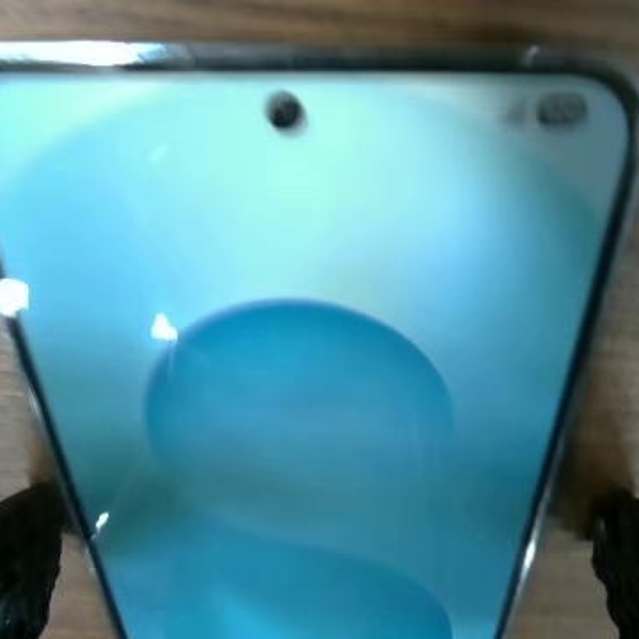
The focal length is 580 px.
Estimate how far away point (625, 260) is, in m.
0.072
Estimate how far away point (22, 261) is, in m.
0.071
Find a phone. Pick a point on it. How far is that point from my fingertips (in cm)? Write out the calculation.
Where the fingertips would meet: pixel (332, 525), depth: about 9.5 cm
Phone: pixel (295, 231), depth: about 6.7 cm
Ahead = object depth - fingertip depth = 6.7 - 9.5 = -2.8 cm
Right of the fingertips: about -0.4 cm
Down from the fingertips: about -4.4 cm
Distance = sqrt(ahead^2 + right^2 + down^2) = sqrt((-2.8)^2 + (-0.4)^2 + (-4.4)^2) = 5.2 cm
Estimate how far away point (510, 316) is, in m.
0.072
